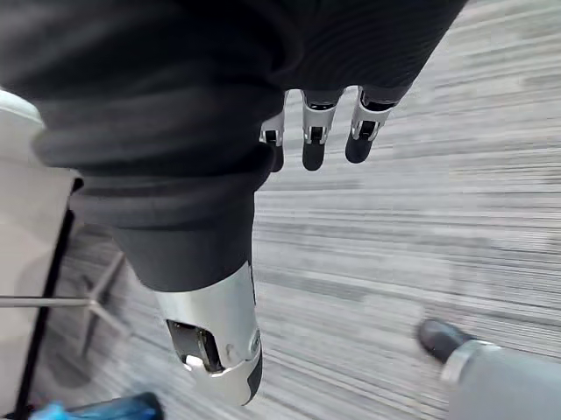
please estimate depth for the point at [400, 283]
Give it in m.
around 0.523 metres
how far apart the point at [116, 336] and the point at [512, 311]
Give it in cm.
around 122.0 centimetres
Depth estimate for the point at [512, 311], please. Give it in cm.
around 42.1 centimetres
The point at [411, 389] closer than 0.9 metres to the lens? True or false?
true
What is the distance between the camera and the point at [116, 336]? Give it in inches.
around 40.9 inches
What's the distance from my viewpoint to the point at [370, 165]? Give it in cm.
around 60.7 centimetres
